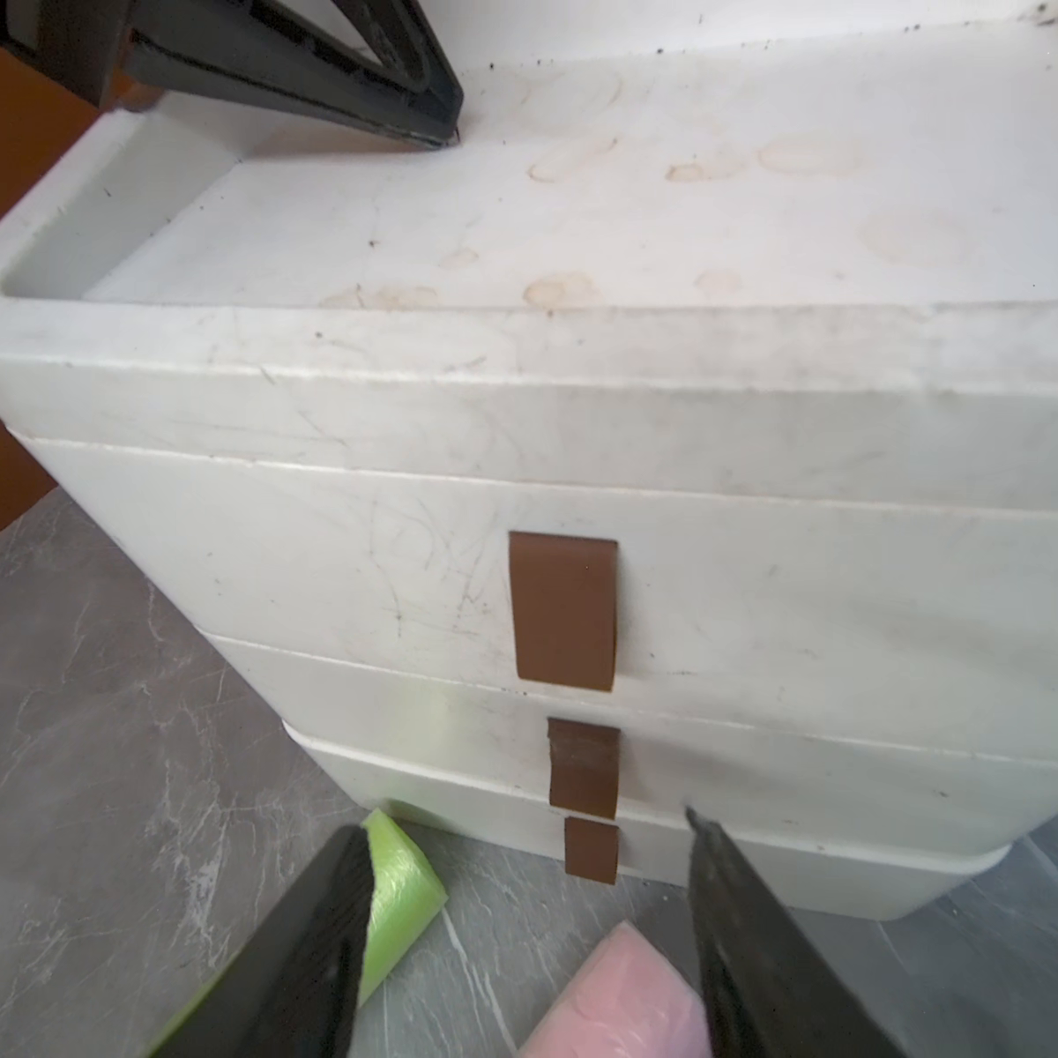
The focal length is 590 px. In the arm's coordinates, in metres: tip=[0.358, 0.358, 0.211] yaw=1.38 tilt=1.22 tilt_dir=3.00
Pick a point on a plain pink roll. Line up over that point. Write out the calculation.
Plain pink roll: at (628, 1011)
Where the gripper would land: (588, 995)
Error right in the image: about 0.013 m
Error up in the image: about -0.005 m
Image right, in the arm's axes = (cos(yaw), sin(yaw)) = (cos(1.38), sin(1.38)) = (0.190, 0.982)
Image up, in the arm's axes = (-sin(yaw), cos(yaw)) = (-0.982, 0.190)
Move = error right * image right + error up * image up = 0.013 * (0.190, 0.982) + (-0.005) * (-0.982, 0.190) = (0.007, 0.012) m
Target = tip + move = (0.358, 0.358) + (0.007, 0.012) = (0.365, 0.370) m
Distance to move = sqrt(0.007^2 + 0.012^2) = 0.014 m
Lined up to begin with (within 0.02 m)? 0.014 < 0.02, so yes
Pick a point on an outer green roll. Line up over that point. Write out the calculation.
Outer green roll: at (411, 897)
Where the gripper would land: (588, 995)
Error right in the image: about -0.069 m
Error up in the image: about 0.029 m
Image right, in the arm's axes = (cos(yaw), sin(yaw)) = (cos(1.38), sin(1.38)) = (0.190, 0.982)
Image up, in the arm's axes = (-sin(yaw), cos(yaw)) = (-0.982, 0.190)
Move = error right * image right + error up * image up = -0.069 * (0.190, 0.982) + 0.029 * (-0.982, 0.190) = (-0.042, -0.062) m
Target = tip + move = (0.358, 0.358) + (-0.042, -0.062) = (0.316, 0.296) m
Distance to move = sqrt((-0.042)^2 + (-0.062)^2) = 0.075 m
Lined up to begin with (within 0.02 m)? 0.075 >= 0.02, so no
